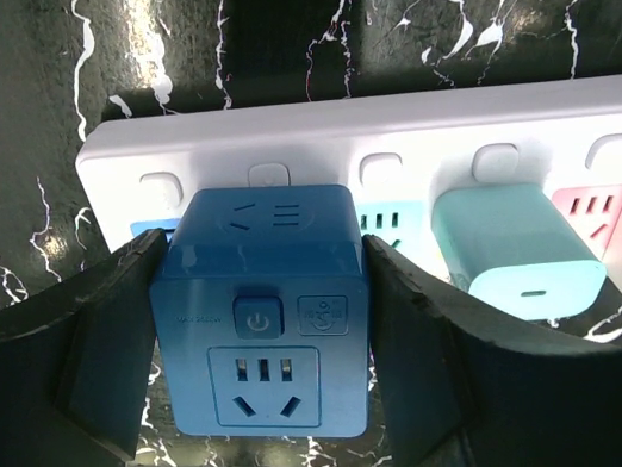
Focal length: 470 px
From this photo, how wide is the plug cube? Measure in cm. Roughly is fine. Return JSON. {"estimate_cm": 6}
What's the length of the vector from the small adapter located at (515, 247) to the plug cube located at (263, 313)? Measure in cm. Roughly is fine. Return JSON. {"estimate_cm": 8}
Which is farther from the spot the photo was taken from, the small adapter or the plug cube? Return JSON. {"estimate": "small adapter"}
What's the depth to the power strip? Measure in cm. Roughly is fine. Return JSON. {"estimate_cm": 16}
